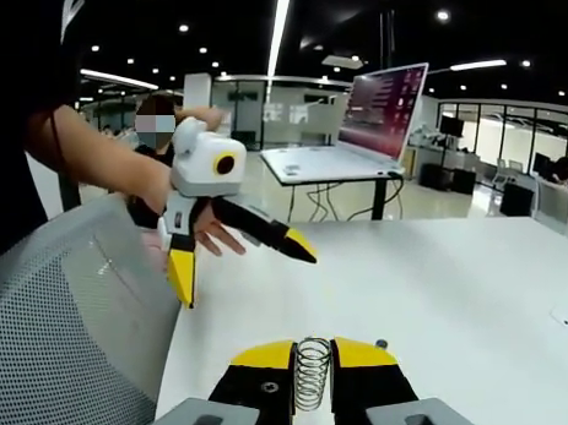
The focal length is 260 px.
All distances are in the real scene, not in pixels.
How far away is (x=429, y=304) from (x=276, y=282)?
23.4 centimetres

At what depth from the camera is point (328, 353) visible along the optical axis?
0.10 metres

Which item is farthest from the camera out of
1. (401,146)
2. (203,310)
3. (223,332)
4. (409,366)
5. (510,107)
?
(510,107)

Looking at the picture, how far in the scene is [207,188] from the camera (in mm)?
267

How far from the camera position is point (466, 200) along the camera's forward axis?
12.526ft

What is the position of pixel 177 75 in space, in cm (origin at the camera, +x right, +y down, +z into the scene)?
(-254.1, -323.1, 514.9)

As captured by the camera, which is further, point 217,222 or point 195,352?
point 217,222

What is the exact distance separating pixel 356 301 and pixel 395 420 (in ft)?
1.02

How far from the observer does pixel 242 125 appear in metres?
5.62

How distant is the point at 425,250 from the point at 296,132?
5.31 metres

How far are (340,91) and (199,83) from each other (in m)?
3.14

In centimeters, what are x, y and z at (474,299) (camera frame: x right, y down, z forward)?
(29.9, 13.5, 31.5)

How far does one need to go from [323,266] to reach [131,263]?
0.30 m

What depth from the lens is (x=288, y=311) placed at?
320mm

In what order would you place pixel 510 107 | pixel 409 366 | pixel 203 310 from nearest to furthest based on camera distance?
1. pixel 409 366
2. pixel 203 310
3. pixel 510 107

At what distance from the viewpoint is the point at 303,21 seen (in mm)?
3322

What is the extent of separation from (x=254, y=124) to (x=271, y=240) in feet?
18.73

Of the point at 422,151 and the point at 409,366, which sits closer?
the point at 409,366

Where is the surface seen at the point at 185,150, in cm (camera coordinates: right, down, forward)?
(-10.1, -6.5, 24.9)

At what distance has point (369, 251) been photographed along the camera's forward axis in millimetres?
480

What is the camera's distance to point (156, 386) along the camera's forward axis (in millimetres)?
206

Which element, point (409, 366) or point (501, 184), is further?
point (501, 184)

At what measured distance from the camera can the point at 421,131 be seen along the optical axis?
4782mm
